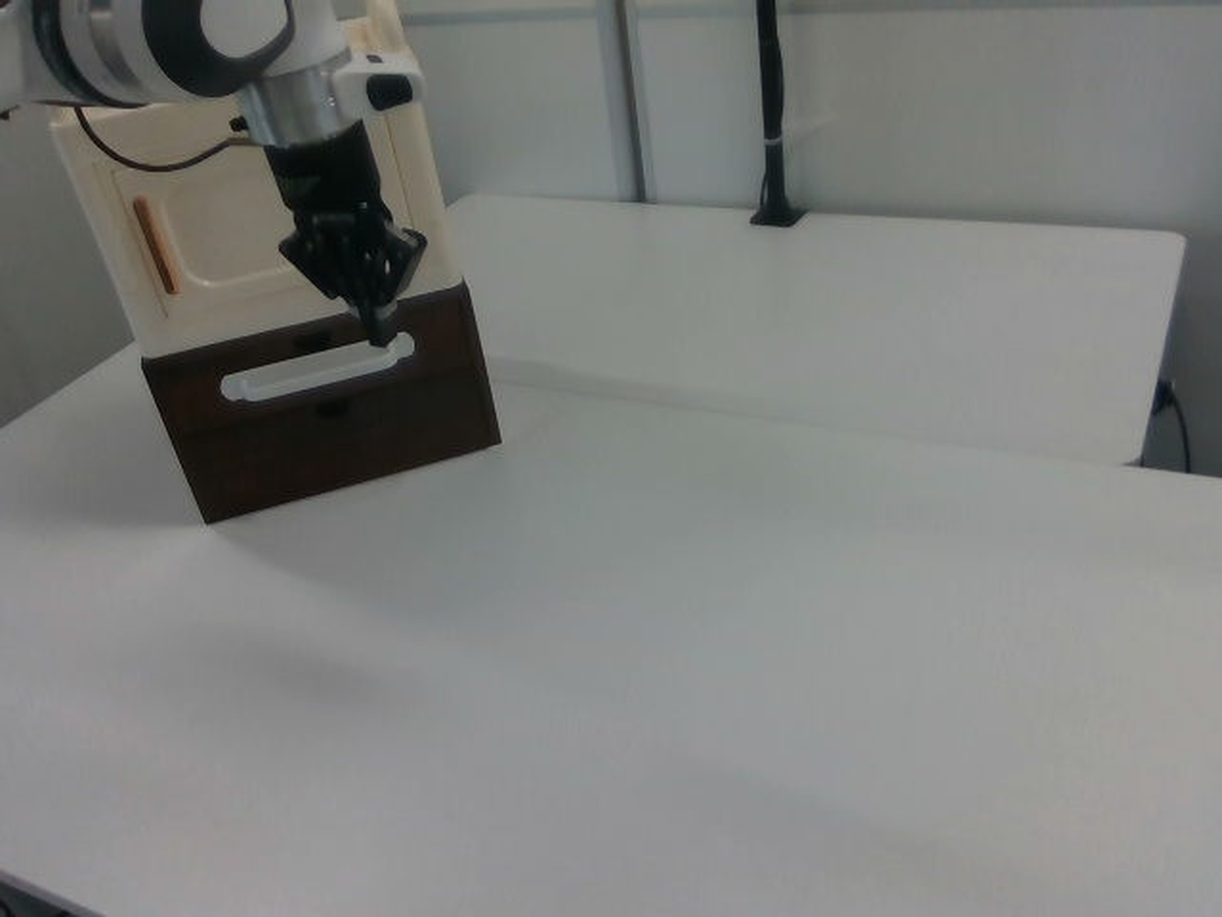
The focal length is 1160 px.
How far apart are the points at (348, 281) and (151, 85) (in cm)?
23.1
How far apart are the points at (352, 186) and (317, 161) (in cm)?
3.1
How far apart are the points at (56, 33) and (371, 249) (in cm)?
25.4
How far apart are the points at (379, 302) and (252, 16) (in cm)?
25.4
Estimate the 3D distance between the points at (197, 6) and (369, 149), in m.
0.188
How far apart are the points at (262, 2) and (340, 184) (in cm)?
14.7
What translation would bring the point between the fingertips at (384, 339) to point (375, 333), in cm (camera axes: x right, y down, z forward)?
-0.5, -0.3, -1.5
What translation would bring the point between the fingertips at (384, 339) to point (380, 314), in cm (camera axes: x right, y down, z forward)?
0.2, -1.7, -2.5
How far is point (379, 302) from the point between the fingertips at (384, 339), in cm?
4.1
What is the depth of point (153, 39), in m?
0.689
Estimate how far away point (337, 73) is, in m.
0.806
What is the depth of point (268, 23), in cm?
73.4
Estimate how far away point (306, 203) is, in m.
0.850
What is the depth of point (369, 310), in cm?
92.7
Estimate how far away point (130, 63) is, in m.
0.707
